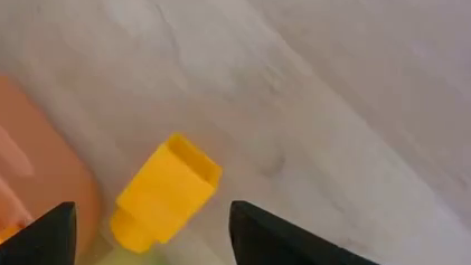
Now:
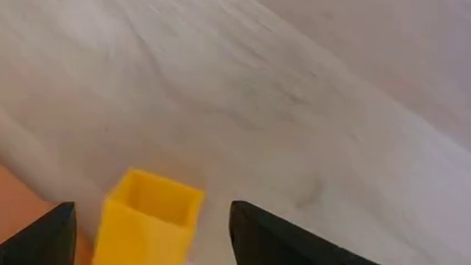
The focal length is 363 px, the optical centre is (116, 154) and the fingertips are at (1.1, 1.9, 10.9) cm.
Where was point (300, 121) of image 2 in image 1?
[274, 107]
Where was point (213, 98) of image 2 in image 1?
[214, 81]
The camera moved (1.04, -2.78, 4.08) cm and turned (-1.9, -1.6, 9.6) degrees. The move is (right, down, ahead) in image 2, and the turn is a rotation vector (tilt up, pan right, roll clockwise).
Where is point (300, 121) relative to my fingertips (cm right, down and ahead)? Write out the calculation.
Same point in image 1: (274, 107)
Lens distortion: small
Corrected for the turn = (274, 107) rotated by (1.9, 1.6, -9.6) degrees = (276, 67)
Shift in y = 67 - 121 = -54 px
Pixels from centre = 67 - 154 = -87 px
Depth = (focal length × move down - pixels from centre × move ahead) / shift = (363 × (-2.78) - (-87) × 4.08) / (-54) = (-1009.14 - (-354.96)) / (-54) = -654.18 / (-54) = 12.1 cm
Right of the camera = (x - centre x) × depth / focal length = (300 - 116) × 12.1 / 363 = 6.1 cm
Down from the camera = (y - centre y) × depth / focal length = (121 - 154) × 12.1 / 363 = -1.1 cm
From the fingertips = (right, down, depth) - fingertips = (6.1, -1.1, 12.1) - (1.1, 1.9, 10.9) = (5.0, -3.0, 1.2) cm
Between the fingers? no
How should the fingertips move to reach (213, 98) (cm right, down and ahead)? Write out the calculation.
Same point in image 1: (214, 81)
Lens distortion: small
Corrected for the turn = (214, 81) rotated by (1.9, 1.6, -9.6) degrees = (211, 51)
Shift in y = 51 - 98 = -47 px
Pixels from centre = 51 - 154 = -103 px
Depth = (focal length × move down - pixels from centre × move ahead) / shift = (363 × (-2.78) - (-103) × 4.08) / (-47) = (-1009.14 - (-420.24)) / (-47) = -588.9 / (-47) = 12.5 cm
Right of the camera = (x - centre x) × depth / focal length = (213 - 116) × 12.5 / 363 = 3.3 cm
Down from the camera = (y - centre y) × depth / focal length = (98 - 154) × 12.5 / 363 = -1.9 cm
From the fingertips = (right, down, depth) - fingertips = (3.3, -1.9, 12.5) - (1.1, 1.9, 10.9) = (2.2, -3.8, 1.6) cm
Between the fingers? no
